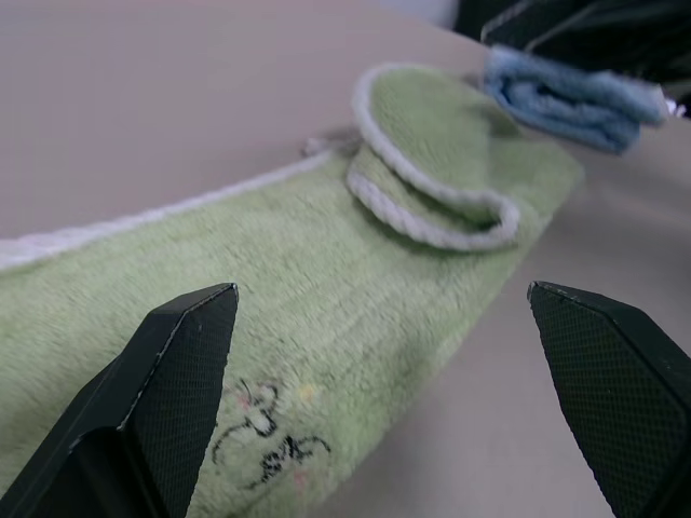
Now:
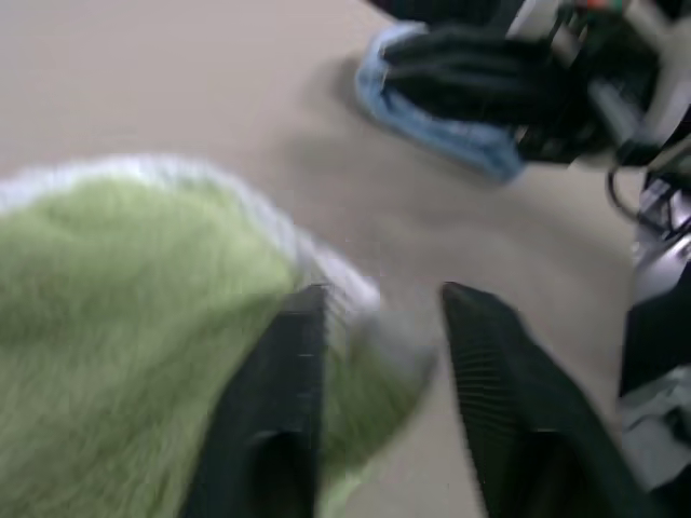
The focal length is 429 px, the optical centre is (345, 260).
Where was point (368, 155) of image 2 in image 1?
hidden
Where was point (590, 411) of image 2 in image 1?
on the gripper
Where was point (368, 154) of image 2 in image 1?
hidden
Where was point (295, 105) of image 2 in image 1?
hidden
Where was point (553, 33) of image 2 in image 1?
out of view
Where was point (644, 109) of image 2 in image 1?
out of view
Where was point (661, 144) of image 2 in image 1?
out of view
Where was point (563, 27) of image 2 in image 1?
out of view
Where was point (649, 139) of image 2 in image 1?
out of view
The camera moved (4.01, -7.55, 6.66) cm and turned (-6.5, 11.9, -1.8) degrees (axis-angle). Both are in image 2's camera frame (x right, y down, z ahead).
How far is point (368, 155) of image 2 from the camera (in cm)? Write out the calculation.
Match in image 1: hidden, so can't triangulate
Depth by eye ≈ 28.0 cm
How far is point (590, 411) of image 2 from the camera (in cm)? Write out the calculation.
Match in image 1: it moves with the camera, so can't triangulate
Depth by eye ≈ 6.5 cm
